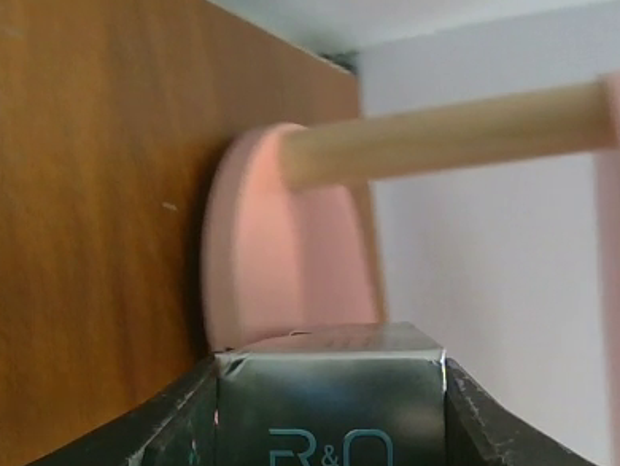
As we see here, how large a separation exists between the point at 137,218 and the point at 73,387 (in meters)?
0.072

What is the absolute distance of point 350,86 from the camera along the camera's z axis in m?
0.578

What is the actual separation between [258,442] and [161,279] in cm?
15.2

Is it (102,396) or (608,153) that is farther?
(608,153)

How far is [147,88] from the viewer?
0.886 feet

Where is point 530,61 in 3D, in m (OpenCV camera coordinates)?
(0.201, -0.157, 0.560)

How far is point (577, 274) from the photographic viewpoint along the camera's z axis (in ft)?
1.810

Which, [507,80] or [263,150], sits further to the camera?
[507,80]

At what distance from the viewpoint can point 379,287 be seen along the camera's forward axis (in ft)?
1.936

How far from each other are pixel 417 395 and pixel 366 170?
0.192 meters

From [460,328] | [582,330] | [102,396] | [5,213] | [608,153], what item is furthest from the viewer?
[460,328]

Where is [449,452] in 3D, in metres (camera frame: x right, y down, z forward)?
(0.027, 0.043, 0.117)

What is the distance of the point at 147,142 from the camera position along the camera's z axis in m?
0.265

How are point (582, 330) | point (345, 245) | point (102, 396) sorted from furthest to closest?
point (582, 330), point (345, 245), point (102, 396)

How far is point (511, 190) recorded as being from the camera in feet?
1.871

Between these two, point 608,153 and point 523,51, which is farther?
point 523,51

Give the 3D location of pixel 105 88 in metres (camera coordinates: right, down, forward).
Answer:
(-0.077, -0.054, 0.246)

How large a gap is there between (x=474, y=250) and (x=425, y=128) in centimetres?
32.6

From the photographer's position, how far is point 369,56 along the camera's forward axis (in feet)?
2.026

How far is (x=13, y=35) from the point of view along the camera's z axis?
8.15 inches

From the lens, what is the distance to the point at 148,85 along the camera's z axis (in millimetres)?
272

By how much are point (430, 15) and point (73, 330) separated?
1.429 ft

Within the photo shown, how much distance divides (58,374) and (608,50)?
520 millimetres
